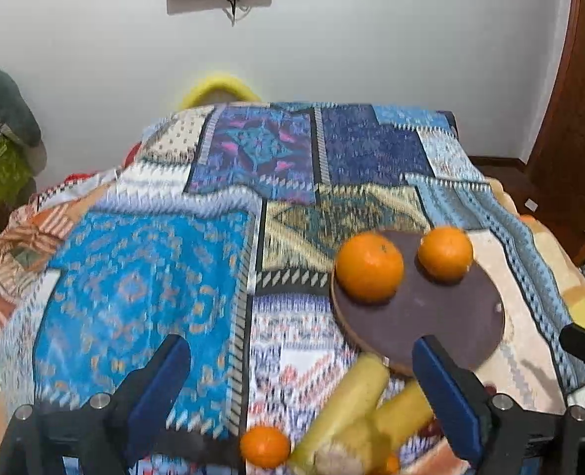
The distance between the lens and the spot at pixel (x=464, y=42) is 46.0 inches.
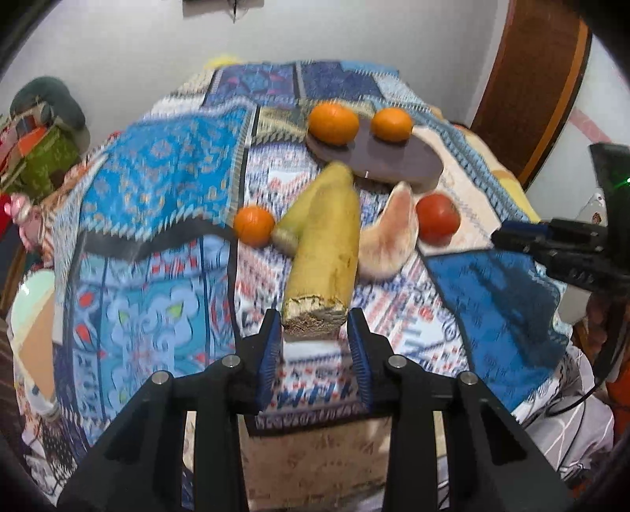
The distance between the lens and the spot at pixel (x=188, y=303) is 6.6 inches.
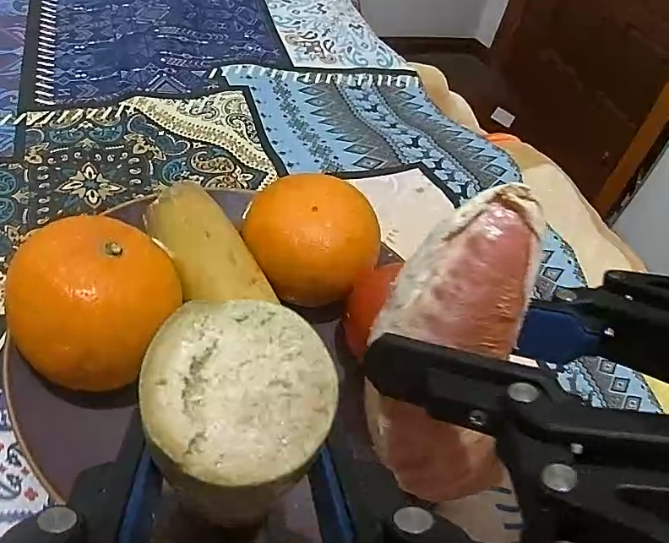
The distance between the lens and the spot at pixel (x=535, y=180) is 15.0 inches.
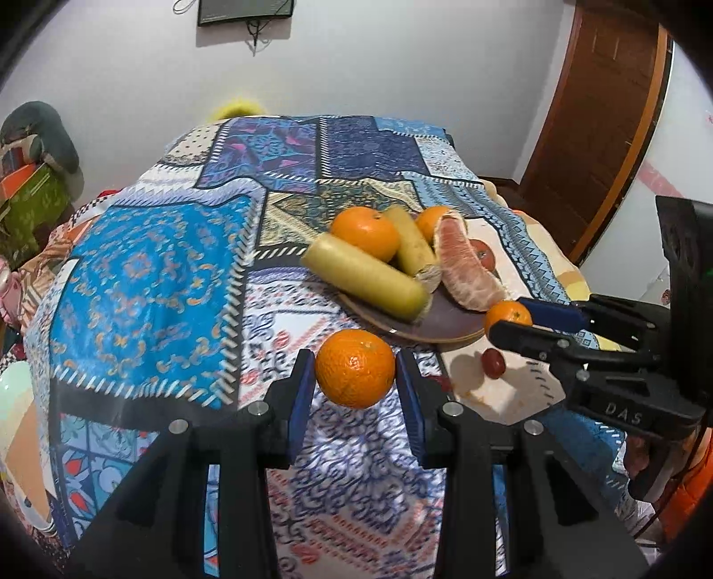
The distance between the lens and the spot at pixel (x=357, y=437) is 6.8 inches.
